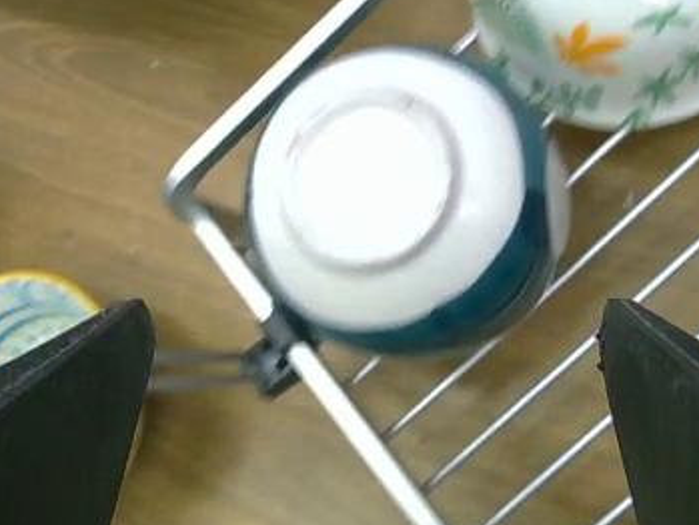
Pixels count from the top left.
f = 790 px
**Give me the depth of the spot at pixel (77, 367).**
Around 0.123 m

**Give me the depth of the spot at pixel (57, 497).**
Around 0.117 m

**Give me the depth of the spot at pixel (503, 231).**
Around 0.236 m

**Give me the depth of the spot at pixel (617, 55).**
Around 0.247 m

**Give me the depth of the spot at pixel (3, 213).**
Around 0.430 m

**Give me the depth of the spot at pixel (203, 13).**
Around 0.404 m

